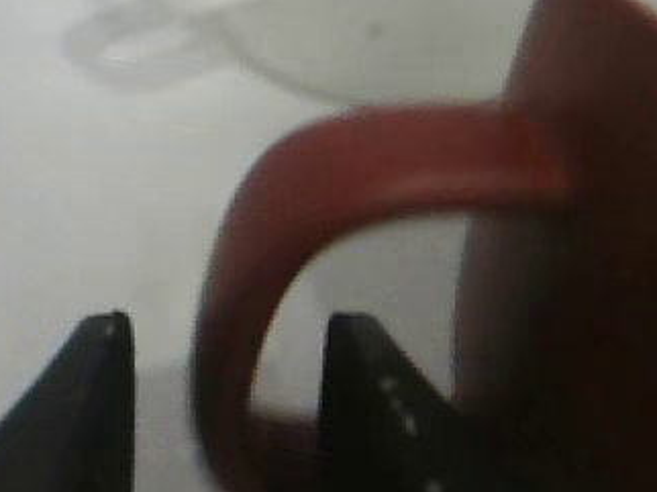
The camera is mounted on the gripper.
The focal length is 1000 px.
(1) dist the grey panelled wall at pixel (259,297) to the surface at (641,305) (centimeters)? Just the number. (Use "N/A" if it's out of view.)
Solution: N/A
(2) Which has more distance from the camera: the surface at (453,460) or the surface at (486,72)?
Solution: surface at (486,72)
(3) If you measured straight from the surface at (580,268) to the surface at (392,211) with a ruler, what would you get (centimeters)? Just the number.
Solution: 1.9
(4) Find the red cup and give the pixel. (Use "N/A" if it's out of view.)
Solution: (651,280)
